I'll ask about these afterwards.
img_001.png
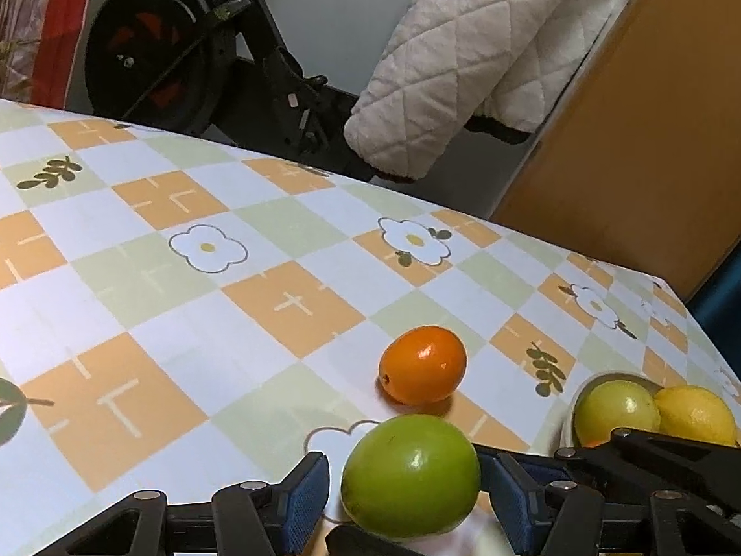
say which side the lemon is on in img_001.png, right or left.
right
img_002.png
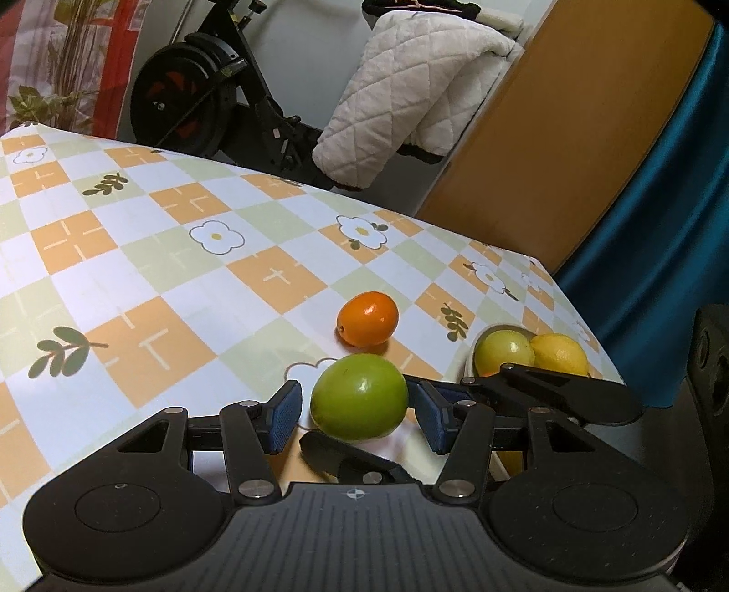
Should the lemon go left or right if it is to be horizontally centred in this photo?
left
